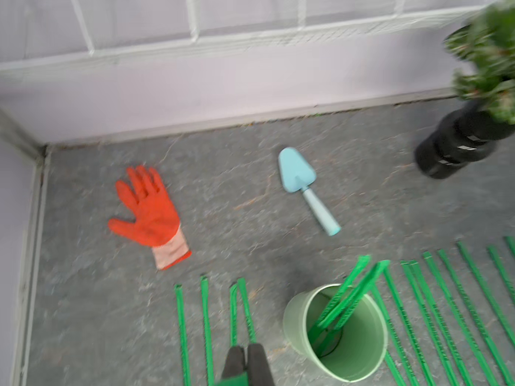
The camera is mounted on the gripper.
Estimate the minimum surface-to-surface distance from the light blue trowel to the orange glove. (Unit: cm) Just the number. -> 23.0
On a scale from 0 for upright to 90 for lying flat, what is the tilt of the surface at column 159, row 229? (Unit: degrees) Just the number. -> 89
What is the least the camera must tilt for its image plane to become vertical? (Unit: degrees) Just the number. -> 65
